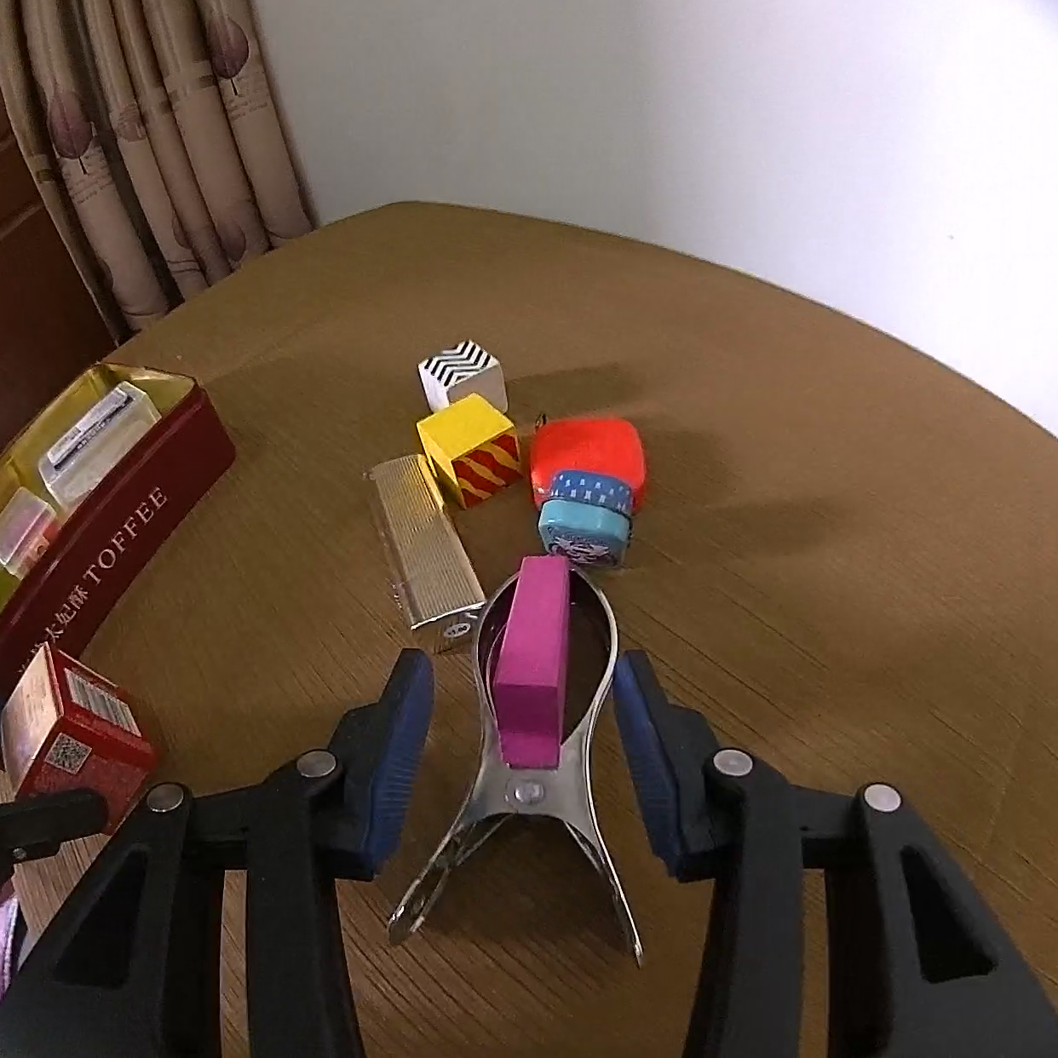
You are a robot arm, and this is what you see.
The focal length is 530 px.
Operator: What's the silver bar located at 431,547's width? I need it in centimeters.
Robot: 2.8 cm
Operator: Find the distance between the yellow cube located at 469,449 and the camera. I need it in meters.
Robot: 0.202 m
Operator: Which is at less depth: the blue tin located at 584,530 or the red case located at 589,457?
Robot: the blue tin
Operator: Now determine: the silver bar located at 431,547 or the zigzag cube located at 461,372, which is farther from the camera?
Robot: the zigzag cube
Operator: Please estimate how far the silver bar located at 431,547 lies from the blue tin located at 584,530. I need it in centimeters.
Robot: 5.6 cm
